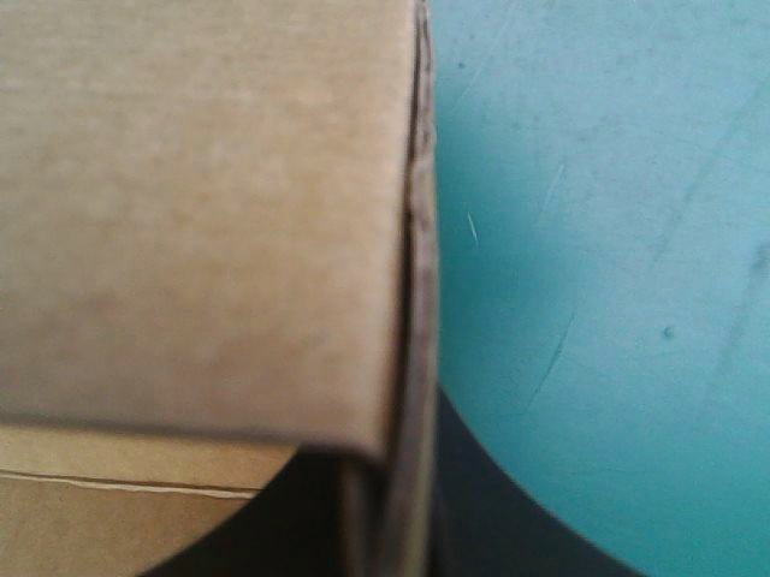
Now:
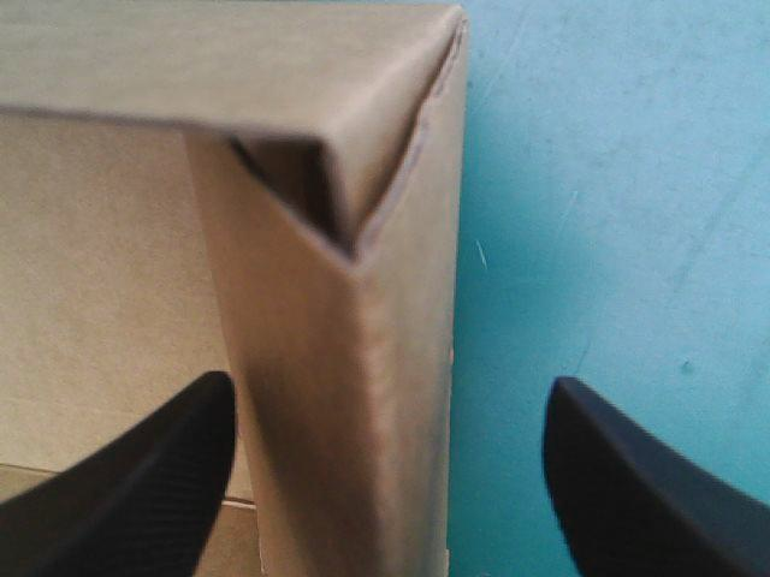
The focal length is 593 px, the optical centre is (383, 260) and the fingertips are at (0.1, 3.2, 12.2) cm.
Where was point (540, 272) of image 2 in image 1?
[527, 243]
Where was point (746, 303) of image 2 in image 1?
[723, 270]
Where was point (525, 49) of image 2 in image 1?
[512, 32]
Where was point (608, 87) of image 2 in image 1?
[590, 66]
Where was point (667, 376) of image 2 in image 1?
[649, 342]
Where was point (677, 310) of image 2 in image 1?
[658, 278]
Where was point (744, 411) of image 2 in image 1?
[722, 374]
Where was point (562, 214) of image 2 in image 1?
[548, 188]
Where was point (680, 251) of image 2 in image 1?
[660, 221]
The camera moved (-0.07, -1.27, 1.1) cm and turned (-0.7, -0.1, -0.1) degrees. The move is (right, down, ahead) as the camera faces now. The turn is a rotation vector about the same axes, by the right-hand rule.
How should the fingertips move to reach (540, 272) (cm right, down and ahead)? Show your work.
Match in image 1: (527, 243)
Lens distortion: small
With the camera's turn undone = (527, 243) rotated by (0.7, 0.1, 0.1) degrees = (528, 236)
Parallax in y = 236 − 272 = -36 px
Pixels from centre = 236 − 260 = -24 px
Depth = (focal length × move down − pixels from centre × move ahead) ÷ parallax = (593 × (-1.27) − (-24) × 1.1) ÷ (-36) = (-753.11 − (-26.4)) ÷ (-36) = -726.71 ÷ (-36) = 20.2 cm
Right of the camera = (x − centre x) × depth ÷ focal length = (540 − 383) × 20.2 ÷ 593 = 5.3 cm
Down from the camera = (y − centre y) × depth ÷ focal length = (272 − 260) × 20.2 ÷ 593 = 0.4 cm
From the fingertips = (right, down, depth) − fingertips = (5.3, 0.4, 20.2) − (0.1, 3.2, 12.2) = (5.2, -2.8, 8.0) cm
If I closed now, would that point be between the fingertips? no
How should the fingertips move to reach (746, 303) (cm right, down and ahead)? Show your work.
Match in image 1: (723, 270)
Lens distortion: small
With the camera's turn undone = (723, 270) rotated by (0.7, 0.1, 0.1) degrees = (724, 263)
Parallax in y = 263 − 303 = -40 px
Pixels from centre = 263 − 260 = 3 px
Depth = (focal length × move down − pixels from centre × move ahead) ÷ parallax = (593 × (-1.27) − 3 × 1.1) ÷ (-40) = (-753.11 − 3.3) ÷ (-40) = -756.41 ÷ (-40) = 18.9 cm
Right of the camera ≈ 11.4 cm
Down from the camera ≈ 1.4 cm
From the fingertips = (right, down, depth) − fingertips = (11.4, 1.4, 18.9) − (0.1, 3.2, 12.2) = (11.3, -1.8, 6.7) cm
If I closed now, would that point be between the fingertips? no
